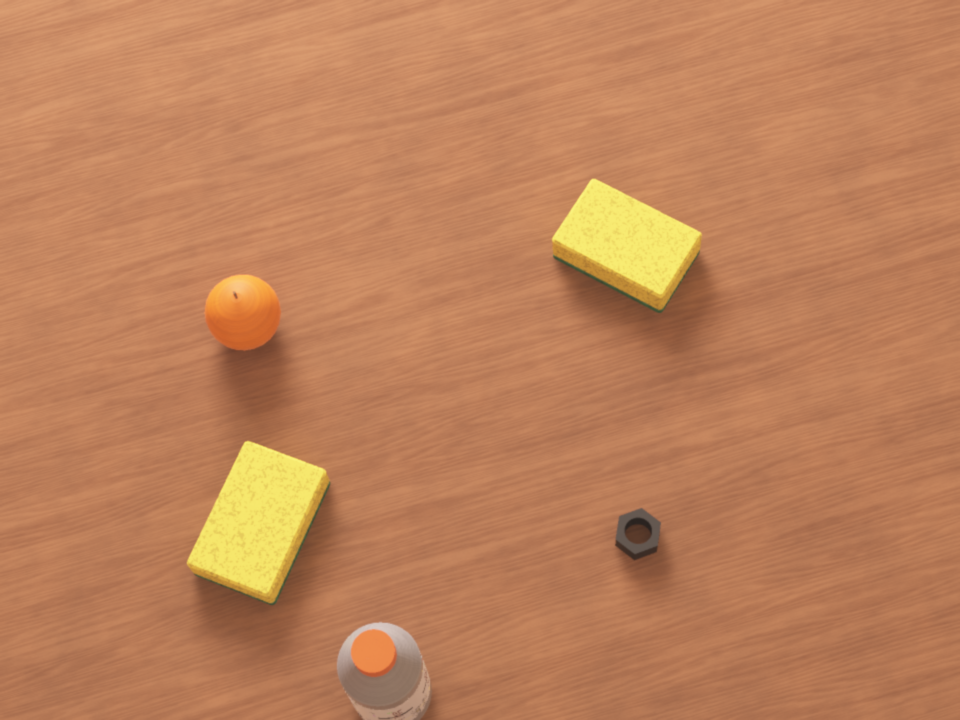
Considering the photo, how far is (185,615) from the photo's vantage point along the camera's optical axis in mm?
1350

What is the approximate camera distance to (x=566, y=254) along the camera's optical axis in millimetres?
1428

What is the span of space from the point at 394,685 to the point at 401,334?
325 mm

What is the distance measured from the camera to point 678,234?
141.7 centimetres

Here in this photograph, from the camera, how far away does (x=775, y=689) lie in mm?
1302

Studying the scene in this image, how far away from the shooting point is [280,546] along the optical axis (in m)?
1.338

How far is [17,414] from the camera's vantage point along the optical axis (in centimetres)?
142.4

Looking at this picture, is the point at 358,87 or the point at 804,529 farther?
the point at 358,87

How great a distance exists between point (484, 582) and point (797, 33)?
55.3 cm

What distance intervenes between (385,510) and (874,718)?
397 millimetres

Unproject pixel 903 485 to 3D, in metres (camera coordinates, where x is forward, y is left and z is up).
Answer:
(1.358, -0.325, -0.096)

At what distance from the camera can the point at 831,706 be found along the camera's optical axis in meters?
1.295

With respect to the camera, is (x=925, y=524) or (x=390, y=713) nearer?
(x=390, y=713)

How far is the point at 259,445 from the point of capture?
4.506ft

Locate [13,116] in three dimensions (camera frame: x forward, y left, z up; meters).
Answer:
(1.535, 0.404, 0.211)

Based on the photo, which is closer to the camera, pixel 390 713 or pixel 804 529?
pixel 390 713

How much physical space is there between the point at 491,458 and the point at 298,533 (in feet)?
0.532

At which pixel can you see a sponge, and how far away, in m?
(259, 523), 1.346 m
